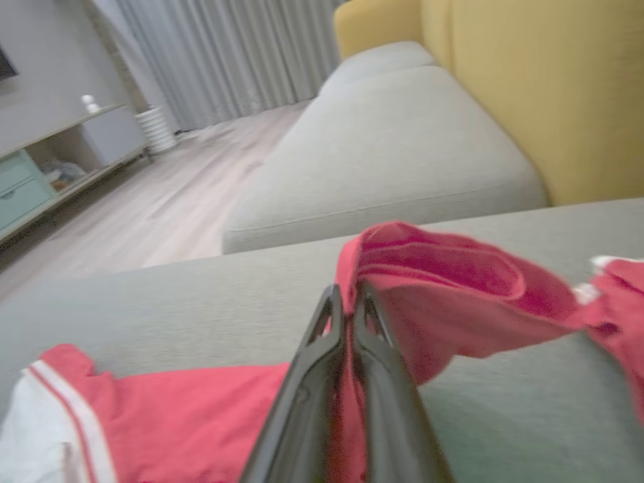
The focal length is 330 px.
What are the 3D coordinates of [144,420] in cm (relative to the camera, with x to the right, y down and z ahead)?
(-11.6, 11.7, 21.3)

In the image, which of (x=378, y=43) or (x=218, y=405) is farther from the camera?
(x=378, y=43)

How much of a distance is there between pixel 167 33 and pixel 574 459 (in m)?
4.177

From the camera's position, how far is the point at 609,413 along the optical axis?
0.494 ft

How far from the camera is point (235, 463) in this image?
0.169 metres

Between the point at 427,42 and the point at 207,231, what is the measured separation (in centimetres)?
163.7

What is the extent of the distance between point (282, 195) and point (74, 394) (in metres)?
0.417

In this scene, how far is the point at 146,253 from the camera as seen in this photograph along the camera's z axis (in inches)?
56.90

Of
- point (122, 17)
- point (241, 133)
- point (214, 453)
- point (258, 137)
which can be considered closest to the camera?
point (214, 453)

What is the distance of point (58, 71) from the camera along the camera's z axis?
2.588 m

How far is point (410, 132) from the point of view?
646 mm

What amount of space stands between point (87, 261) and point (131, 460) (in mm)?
1674

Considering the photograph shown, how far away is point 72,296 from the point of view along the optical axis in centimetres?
46.1

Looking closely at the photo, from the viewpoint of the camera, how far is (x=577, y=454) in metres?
0.141

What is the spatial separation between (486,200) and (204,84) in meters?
3.762

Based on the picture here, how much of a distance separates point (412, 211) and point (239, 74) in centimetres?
352.4

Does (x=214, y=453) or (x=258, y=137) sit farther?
(x=258, y=137)

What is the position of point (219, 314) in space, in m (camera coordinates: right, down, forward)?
(-0.095, 0.069, 0.312)

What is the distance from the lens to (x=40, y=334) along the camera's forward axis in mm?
390

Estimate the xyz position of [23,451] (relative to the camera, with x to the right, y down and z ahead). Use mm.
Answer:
(-198, 138, 212)

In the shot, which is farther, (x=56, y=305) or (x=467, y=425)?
(x=56, y=305)

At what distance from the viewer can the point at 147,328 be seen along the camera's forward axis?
32.8 cm

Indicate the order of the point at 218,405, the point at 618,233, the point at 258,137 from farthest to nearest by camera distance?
the point at 258,137, the point at 618,233, the point at 218,405
